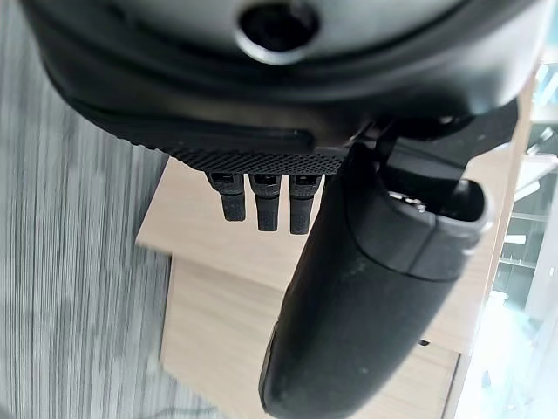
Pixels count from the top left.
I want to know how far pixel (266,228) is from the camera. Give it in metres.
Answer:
about 0.195 metres
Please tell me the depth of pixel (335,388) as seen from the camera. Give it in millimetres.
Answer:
about 66 millimetres
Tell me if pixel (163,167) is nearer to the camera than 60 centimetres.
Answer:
no
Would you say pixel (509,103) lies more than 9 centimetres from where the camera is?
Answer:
no
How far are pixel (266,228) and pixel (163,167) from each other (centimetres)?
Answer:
about 74.0 centimetres
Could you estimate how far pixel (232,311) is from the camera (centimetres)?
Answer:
about 71.2 centimetres
